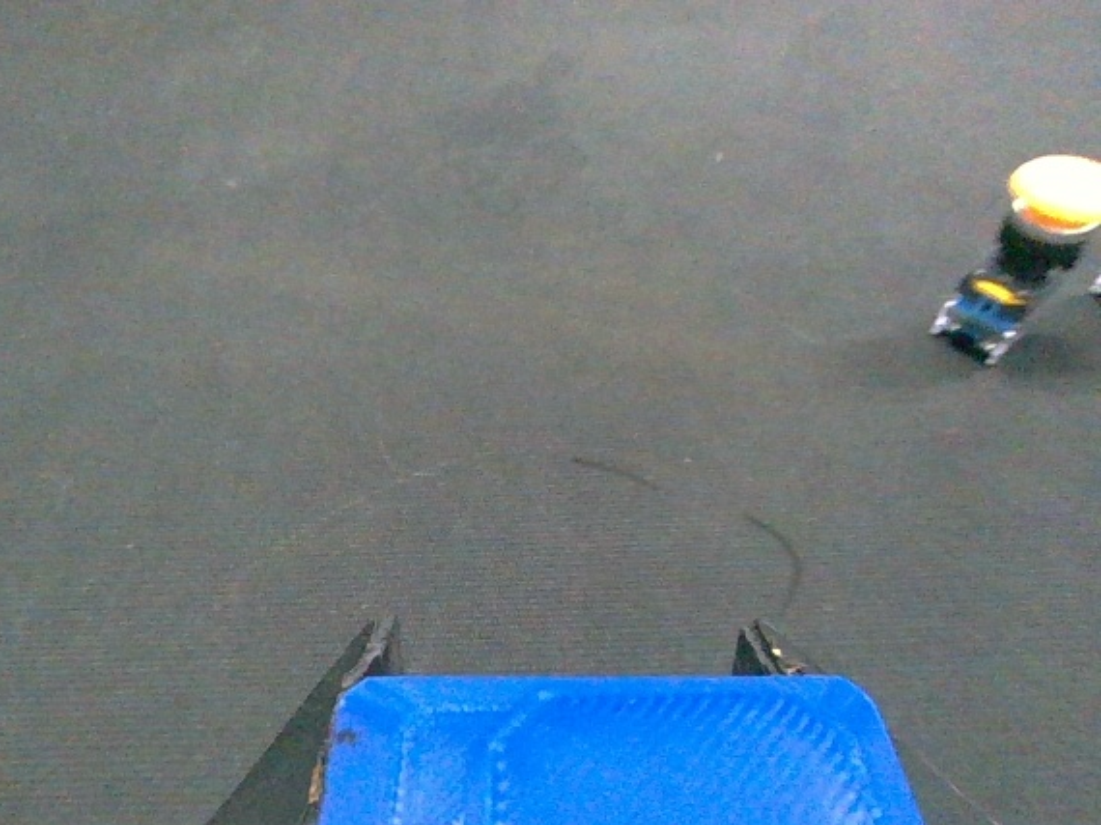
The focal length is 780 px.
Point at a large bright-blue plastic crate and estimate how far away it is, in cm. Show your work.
Position in the image: (630, 802)
Endpoints: (325, 801), (912, 801)
Span in pixels = 912 − 325 = 587 px
True span ≈ 4.9 cm
Depth = focal length × true span / span in pixels = 780 × 4.9 / 587 = 6.5 cm
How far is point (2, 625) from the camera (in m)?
0.269
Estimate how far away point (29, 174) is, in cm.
46.1
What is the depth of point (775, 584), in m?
0.276
